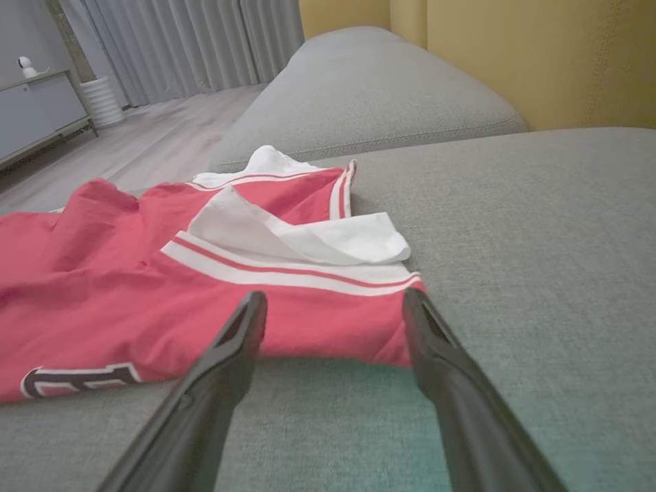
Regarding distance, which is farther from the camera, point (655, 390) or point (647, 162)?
point (647, 162)

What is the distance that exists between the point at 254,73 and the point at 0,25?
1.920m

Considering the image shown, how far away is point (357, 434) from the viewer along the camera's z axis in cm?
12.9

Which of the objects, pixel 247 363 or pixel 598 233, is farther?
pixel 598 233

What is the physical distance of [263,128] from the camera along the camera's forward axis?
621 millimetres

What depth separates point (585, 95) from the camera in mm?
464

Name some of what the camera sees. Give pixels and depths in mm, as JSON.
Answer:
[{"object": "grey cushion", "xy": [364, 95], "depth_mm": 655}, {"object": "white sleeve", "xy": [302, 239], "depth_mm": 196}]

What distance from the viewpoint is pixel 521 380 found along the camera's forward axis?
136 mm

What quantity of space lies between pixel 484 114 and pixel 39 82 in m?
2.859

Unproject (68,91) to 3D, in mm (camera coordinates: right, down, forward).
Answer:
(-1881, -1119, 2483)

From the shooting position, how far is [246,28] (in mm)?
3245

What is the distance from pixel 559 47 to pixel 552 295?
49.3 centimetres

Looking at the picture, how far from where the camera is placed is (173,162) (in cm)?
177.9

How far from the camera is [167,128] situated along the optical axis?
249.9 cm

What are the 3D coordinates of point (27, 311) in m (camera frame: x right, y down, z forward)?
(-0.188, 0.040, 0.204)

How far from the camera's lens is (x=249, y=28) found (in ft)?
10.634

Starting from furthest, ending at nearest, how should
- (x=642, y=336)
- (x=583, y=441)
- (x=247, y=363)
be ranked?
(x=642, y=336) → (x=583, y=441) → (x=247, y=363)

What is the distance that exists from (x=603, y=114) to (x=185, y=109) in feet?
10.362
